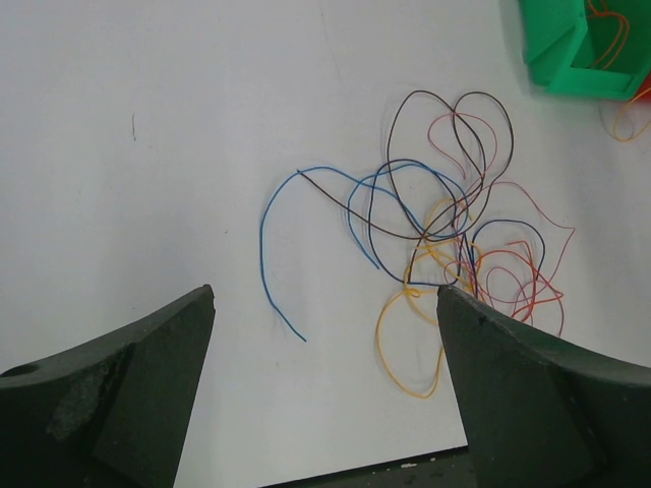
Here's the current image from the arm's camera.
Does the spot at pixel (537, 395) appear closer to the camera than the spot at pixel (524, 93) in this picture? Yep.
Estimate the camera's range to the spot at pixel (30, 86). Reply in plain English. Around 33.5 cm.
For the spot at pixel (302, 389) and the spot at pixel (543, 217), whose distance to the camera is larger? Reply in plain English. Farther: the spot at pixel (543, 217)
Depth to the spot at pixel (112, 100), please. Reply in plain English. Somewhere near 35.0 cm.
